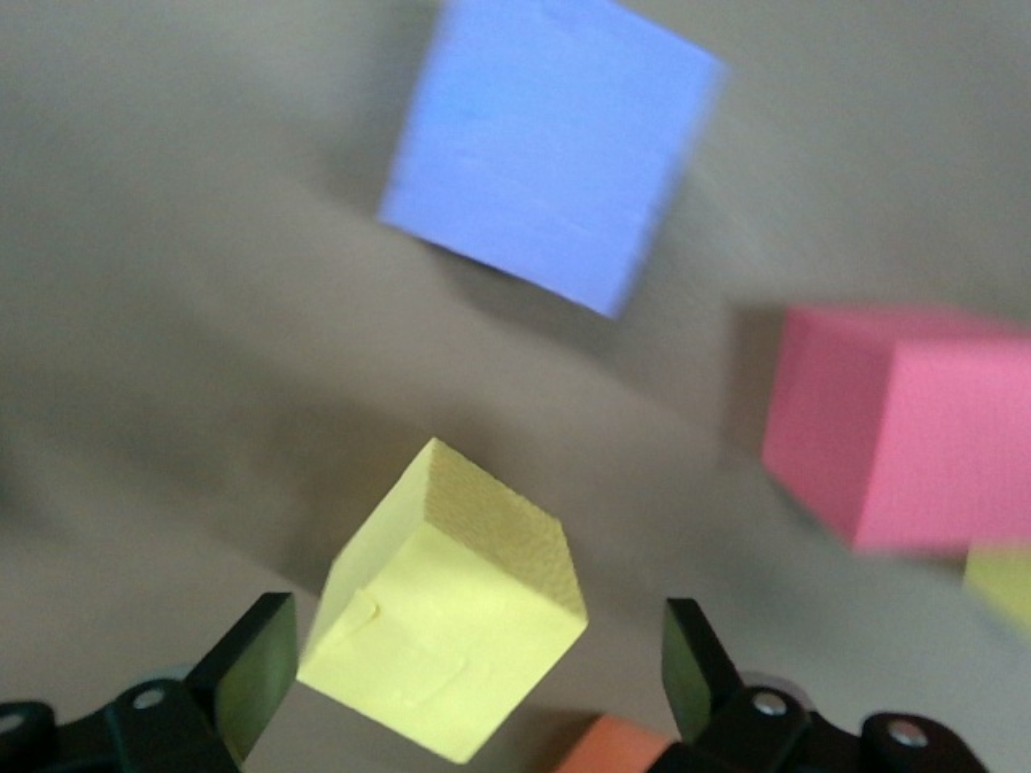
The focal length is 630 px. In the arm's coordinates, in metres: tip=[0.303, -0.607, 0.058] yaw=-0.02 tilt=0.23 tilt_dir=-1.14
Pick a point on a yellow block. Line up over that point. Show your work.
Yellow block: pixel (443, 604)
Going straight down, the gripper lands at: (479, 608)
Offset right in the image ≈ -0.010 m
Offset up in the image ≈ 0.002 m
Image right, in the arm's axes = (cos(yaw), sin(yaw)) = (cos(-0.02), sin(-0.02)) = (1.000, -0.020)
Image up, in the arm's axes = (-sin(yaw), cos(yaw)) = (0.020, 1.000)
Move = offset right × image right + offset up × image up = -0.010 × (1.000, -0.020) + 0.002 × (0.020, 1.000) = (-0.010, 0.002) m
Target = tip + move = (0.303, -0.607) + (-0.010, 0.002) = (0.293, -0.605) m
Distance to move = √((-0.010)² + 0.002²) = 0.010 m
Lined up before moving (within 0.02 m)? 0.010 < 0.02, so yes
